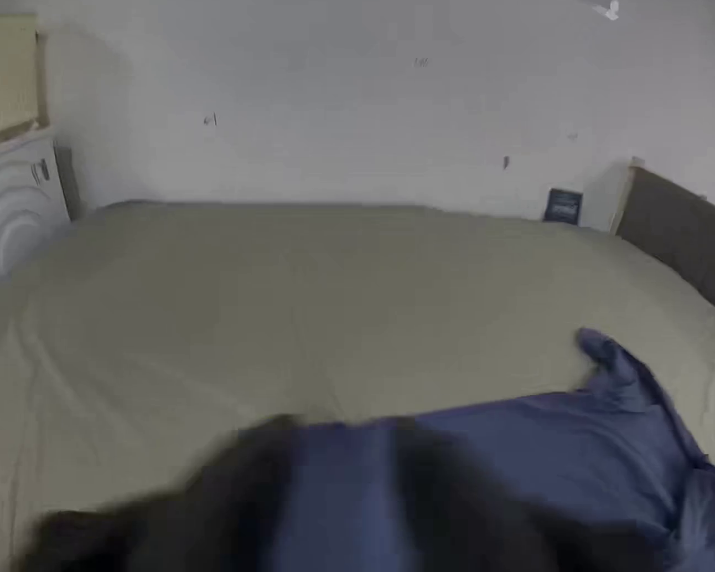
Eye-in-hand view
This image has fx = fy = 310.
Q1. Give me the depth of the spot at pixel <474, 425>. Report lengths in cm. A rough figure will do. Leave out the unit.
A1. 32

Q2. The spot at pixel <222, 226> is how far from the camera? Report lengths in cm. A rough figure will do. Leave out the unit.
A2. 74

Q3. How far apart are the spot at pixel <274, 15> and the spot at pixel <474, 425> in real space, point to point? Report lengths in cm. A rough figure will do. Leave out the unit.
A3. 109

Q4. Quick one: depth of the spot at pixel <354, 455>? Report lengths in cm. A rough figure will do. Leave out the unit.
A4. 27

